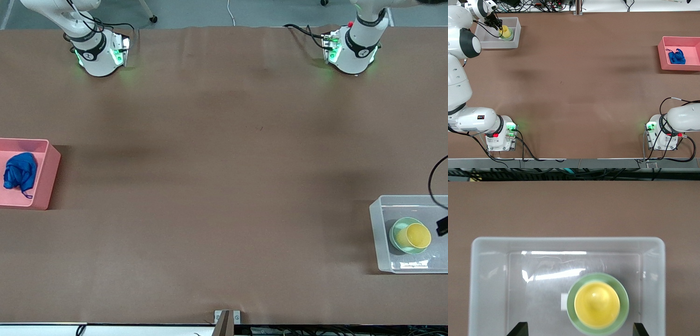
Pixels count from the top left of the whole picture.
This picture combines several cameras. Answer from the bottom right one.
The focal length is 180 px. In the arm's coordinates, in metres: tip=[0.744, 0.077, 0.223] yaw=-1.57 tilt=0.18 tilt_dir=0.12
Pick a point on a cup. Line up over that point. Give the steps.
Cup: at (596, 304)
Where the gripper would land: (587, 310)
Error right in the image ≈ 0.016 m
Error up in the image ≈ 0.009 m
Image right, in the arm's axes = (cos(yaw), sin(yaw)) = (cos(-1.57), sin(-1.57)) = (0.001, -1.000)
Image up, in the arm's axes = (-sin(yaw), cos(yaw)) = (1.000, 0.001)
Move = error right * image right + error up * image up = 0.016 * (0.001, -1.000) + 0.009 * (1.000, 0.001) = (0.009, -0.016) m
New position = tip + move = (0.744, 0.077) + (0.009, -0.016) = (0.753, 0.061) m
Distance to move = sqrt(0.009^2 + (-0.016)^2) = 0.018 m
Already lined up (within 0.02 m)? 0.018 < 0.02, so yes
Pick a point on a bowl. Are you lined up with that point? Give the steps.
Bowl: at (624, 308)
Where the gripper would land: (587, 310)
Error right in the image ≈ 0.066 m
Error up in the image ≈ -0.002 m
Image right, in the arm's axes = (cos(yaw), sin(yaw)) = (cos(-1.57), sin(-1.57)) = (0.001, -1.000)
Image up, in the arm's axes = (-sin(yaw), cos(yaw)) = (1.000, 0.001)
Move = error right * image right + error up * image up = 0.066 * (0.001, -1.000) + (-0.002) * (1.000, 0.001) = (-0.002, -0.066) m
New position = tip + move = (0.744, 0.077) + (-0.002, -0.066) = (0.742, 0.011) m
Distance to move = sqrt((-0.002)^2 + (-0.066)^2) = 0.066 m
Lined up (within 0.02 m)? 0.066 >= 0.02, so no
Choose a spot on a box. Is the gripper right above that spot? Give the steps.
Box: at (489, 242)
Where the gripper would land: (587, 310)
Error right in the image ≈ -0.169 m
Error up in the image ≈ 0.120 m
Image right, in the arm's axes = (cos(yaw), sin(yaw)) = (cos(-1.57), sin(-1.57)) = (0.001, -1.000)
Image up, in the arm's axes = (-sin(yaw), cos(yaw)) = (1.000, 0.001)
Move = error right * image right + error up * image up = -0.169 * (0.001, -1.000) + 0.120 * (1.000, 0.001) = (0.120, 0.169) m
New position = tip + move = (0.744, 0.077) + (0.120, 0.169) = (0.864, 0.246) m
Distance to move = sqrt(0.120^2 + 0.169^2) = 0.207 m
Lined up (within 0.02 m)? 0.207 >= 0.02, so no
